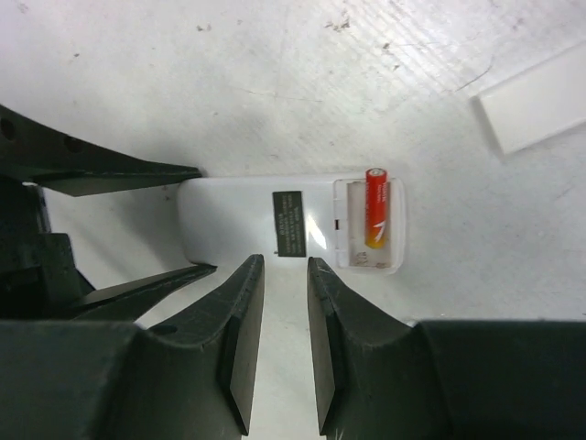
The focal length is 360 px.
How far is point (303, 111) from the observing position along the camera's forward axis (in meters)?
0.199

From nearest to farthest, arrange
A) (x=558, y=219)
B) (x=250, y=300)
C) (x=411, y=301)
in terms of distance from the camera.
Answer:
1. (x=250, y=300)
2. (x=558, y=219)
3. (x=411, y=301)

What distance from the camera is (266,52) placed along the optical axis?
0.648ft

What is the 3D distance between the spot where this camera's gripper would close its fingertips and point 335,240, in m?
0.051

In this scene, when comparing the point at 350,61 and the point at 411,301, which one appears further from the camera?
the point at 411,301

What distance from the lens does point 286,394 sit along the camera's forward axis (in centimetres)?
25.4

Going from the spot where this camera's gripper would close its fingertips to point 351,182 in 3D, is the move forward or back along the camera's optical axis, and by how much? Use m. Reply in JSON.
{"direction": "forward", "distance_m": 0.036}

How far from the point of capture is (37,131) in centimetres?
14.4

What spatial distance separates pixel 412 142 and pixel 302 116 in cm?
6.1

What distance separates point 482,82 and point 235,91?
0.425 feet

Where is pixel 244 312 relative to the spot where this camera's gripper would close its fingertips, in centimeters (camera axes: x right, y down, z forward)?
(-0.9, 0.4, -6.1)

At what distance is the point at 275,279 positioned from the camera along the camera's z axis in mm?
233

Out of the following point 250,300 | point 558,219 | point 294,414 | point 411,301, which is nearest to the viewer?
point 250,300

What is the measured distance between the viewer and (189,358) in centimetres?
4.5

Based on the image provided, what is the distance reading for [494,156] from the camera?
0.173 m

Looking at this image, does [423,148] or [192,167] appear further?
[192,167]

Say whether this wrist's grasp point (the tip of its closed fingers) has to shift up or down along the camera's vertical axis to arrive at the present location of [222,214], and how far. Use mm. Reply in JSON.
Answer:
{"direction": "up", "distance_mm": 22}

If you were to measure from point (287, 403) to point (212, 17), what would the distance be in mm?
255

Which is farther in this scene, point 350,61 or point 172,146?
point 172,146

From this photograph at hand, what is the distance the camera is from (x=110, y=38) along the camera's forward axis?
22.8 centimetres

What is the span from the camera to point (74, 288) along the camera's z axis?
0.193 metres

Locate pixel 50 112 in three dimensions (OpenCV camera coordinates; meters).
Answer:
(-0.176, -0.078, 0.261)

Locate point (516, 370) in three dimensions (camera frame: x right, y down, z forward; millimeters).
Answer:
(20, 13, 31)

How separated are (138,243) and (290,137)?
0.142 meters

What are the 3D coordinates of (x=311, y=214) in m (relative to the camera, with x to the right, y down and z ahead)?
(0.011, -0.002, 0.194)

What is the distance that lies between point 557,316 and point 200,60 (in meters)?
0.239

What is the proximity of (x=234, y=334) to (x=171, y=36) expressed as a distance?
0.202 m
